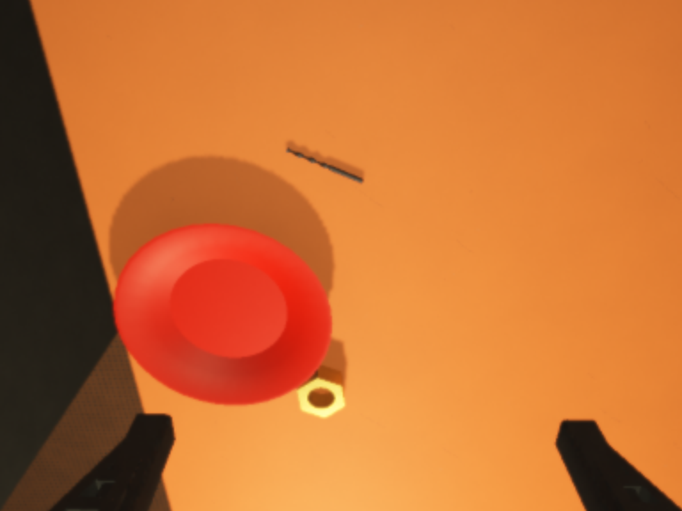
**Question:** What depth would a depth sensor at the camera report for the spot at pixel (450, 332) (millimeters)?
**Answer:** I'd estimate 388 millimeters.

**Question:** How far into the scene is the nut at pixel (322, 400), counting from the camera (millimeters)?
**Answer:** I'd say 409 millimeters.

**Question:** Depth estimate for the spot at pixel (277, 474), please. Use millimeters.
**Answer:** The spot at pixel (277, 474) sits about 456 millimeters away.

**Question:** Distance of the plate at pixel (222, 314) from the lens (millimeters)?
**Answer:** Roughly 380 millimeters from the viewpoint.

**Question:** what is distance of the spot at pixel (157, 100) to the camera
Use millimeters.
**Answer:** The spot at pixel (157, 100) sits about 320 millimeters away.

